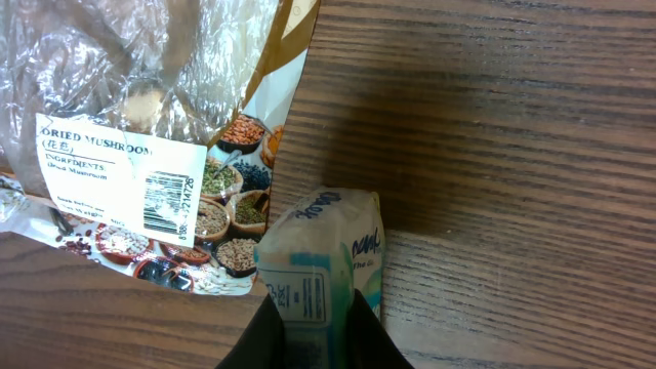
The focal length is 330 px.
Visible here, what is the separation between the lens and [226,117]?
4.35 inches

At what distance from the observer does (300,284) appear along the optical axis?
2.81 inches

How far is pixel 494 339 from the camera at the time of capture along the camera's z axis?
0.386ft

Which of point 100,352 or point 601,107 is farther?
point 100,352

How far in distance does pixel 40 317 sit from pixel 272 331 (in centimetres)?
20.4

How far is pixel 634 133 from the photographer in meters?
0.09

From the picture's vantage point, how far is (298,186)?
12.6 centimetres

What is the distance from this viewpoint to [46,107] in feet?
0.33

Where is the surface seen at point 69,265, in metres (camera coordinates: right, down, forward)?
(-0.136, 0.044, 0.174)

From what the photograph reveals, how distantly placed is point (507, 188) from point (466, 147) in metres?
0.02

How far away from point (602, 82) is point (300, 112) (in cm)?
9.0

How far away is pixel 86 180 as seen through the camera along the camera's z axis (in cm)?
10.8

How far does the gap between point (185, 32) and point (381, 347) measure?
0.10 m

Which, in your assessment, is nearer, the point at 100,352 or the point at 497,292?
the point at 497,292

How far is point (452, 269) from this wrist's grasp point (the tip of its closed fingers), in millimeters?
50

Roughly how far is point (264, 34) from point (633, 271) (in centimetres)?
13.6

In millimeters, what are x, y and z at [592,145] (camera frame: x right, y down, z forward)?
(78, -11, 96)

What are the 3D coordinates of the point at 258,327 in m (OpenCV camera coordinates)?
(-0.014, 0.030, 0.069)

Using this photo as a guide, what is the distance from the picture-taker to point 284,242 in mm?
72

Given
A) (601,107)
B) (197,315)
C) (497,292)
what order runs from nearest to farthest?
(601,107) → (497,292) → (197,315)

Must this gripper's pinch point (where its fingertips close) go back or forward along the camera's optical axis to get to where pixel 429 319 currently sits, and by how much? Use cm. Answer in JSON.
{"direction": "forward", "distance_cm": 2.8}

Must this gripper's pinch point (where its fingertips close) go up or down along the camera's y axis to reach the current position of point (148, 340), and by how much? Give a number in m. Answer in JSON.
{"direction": "down", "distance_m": 0.047}

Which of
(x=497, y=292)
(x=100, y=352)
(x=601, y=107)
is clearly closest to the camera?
(x=601, y=107)

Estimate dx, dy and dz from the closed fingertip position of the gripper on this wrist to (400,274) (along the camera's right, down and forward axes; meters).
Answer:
(0.028, -0.001, 0.027)

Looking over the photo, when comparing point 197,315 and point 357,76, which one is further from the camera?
point 197,315

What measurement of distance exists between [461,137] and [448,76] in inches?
0.77

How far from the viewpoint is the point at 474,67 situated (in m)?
0.10
